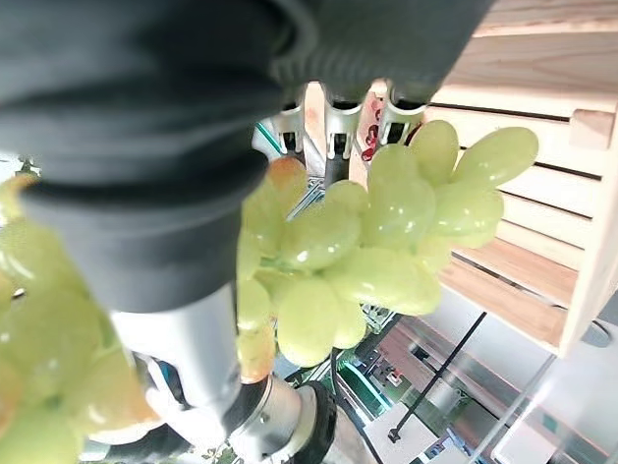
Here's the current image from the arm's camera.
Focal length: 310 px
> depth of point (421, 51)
About 70 mm
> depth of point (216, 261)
About 62 mm
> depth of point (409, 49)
About 69 mm
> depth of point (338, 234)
About 108 mm
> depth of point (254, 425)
About 214 mm
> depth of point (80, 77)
About 40 mm
